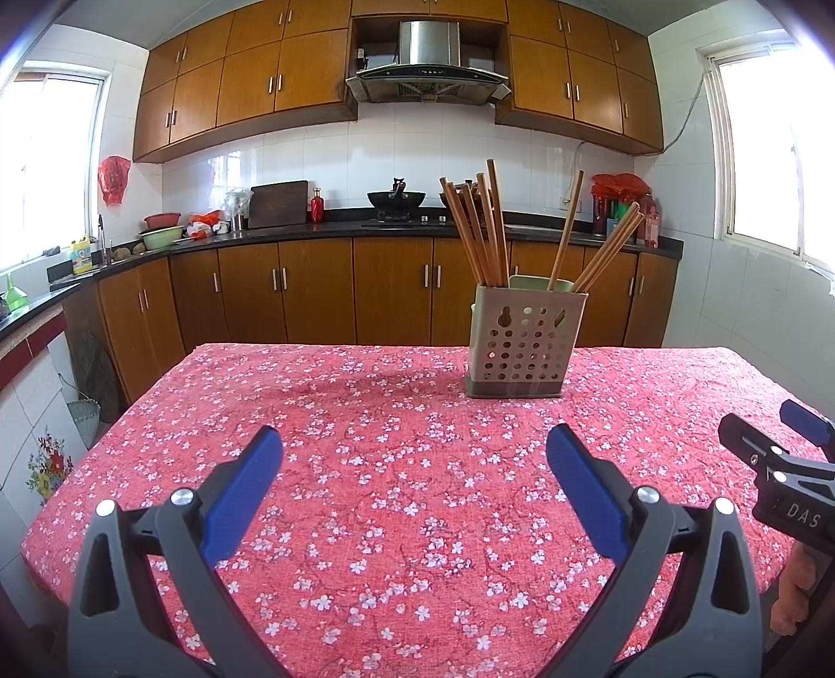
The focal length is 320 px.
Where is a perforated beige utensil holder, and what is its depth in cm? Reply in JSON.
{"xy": [519, 342], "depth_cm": 36.6}
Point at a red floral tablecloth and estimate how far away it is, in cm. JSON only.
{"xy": [365, 469], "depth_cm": 27.9}
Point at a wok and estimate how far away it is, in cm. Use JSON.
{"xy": [396, 201], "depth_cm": 154.2}
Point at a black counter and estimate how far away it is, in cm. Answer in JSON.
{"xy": [293, 234], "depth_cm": 144.7}
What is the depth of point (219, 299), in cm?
154.7
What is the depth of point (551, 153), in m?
1.78
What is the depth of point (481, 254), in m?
0.31
